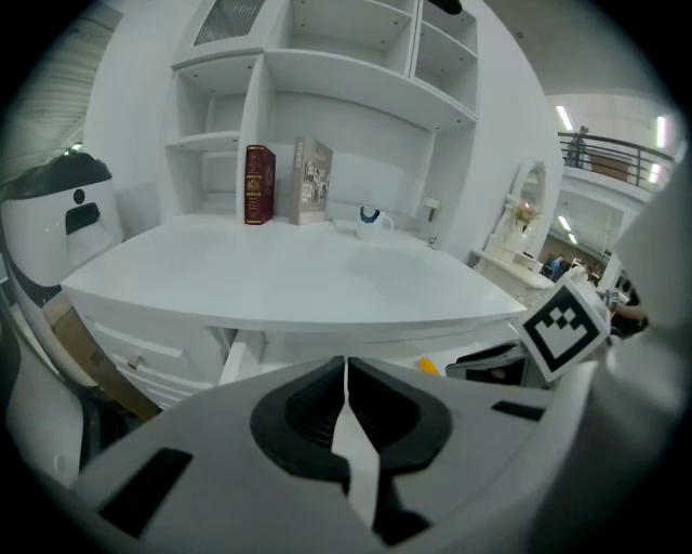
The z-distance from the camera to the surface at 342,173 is 61.1 cm.
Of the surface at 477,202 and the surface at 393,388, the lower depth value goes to the surface at 393,388.
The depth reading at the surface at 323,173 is 52.7 cm.
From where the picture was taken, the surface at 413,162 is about 62.2 cm away.
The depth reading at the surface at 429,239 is 59.7 cm.
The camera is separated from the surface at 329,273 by 24.9 cm.
